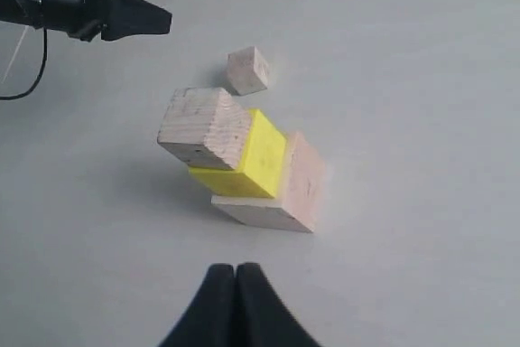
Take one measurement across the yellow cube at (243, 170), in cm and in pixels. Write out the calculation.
Physical span ≈ 8.1 cm
Edge pixels: (219, 194), (282, 134)
Span in pixels = √((282 − 219)² + (194 − 134)²) = 87 px
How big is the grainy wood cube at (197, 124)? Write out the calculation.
Physical span ≈ 6.7 cm
Edge pixels: (166, 115), (246, 139)
Span in pixels = √((246 − 166)² + (139 − 115)²) = 84 px
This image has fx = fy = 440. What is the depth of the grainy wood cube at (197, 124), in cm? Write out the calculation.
Depth = focal length × physical span / span in pixels = 440 × 6.7 / 84 = 35.1 cm
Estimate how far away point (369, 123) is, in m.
0.475
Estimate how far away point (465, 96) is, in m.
0.434
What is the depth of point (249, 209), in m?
0.426
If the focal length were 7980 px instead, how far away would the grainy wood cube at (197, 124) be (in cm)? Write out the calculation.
Depth = focal length × physical span / span in pixels = 7980 × 6.7 / 84 = 636.5 cm
